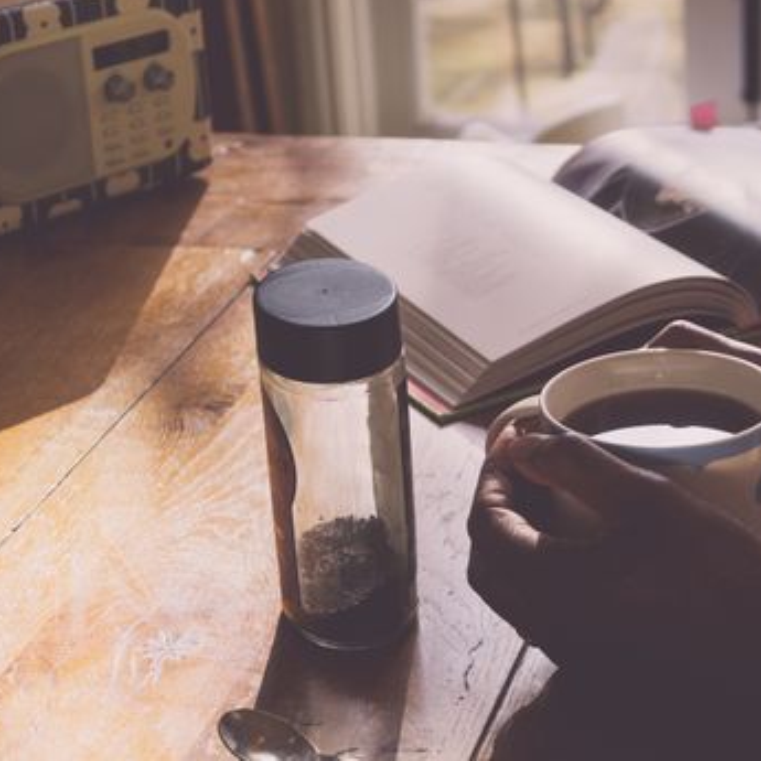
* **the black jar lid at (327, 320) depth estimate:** 38.6 inches
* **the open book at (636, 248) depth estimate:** 52.5 inches
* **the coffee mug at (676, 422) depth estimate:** 40.6 inches
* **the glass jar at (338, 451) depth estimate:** 40.8 inches
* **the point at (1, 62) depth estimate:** 57.1 inches
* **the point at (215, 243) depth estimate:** 59.3 inches
